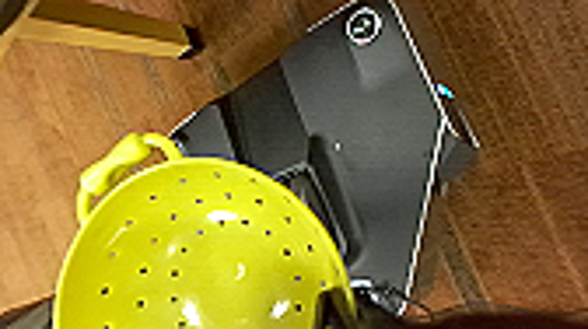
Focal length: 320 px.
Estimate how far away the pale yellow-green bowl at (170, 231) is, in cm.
13.8
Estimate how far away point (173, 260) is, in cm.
14.9
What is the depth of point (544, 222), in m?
0.676
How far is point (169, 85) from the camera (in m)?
1.155
